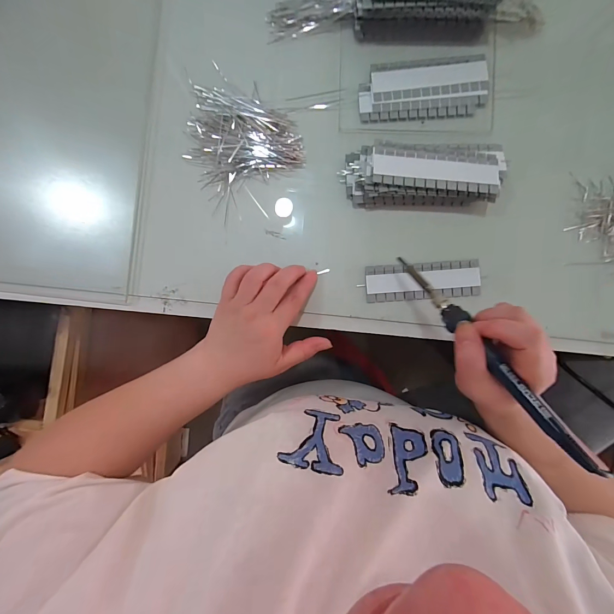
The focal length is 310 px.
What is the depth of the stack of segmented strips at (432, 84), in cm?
33.9
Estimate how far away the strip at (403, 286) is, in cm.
34.8
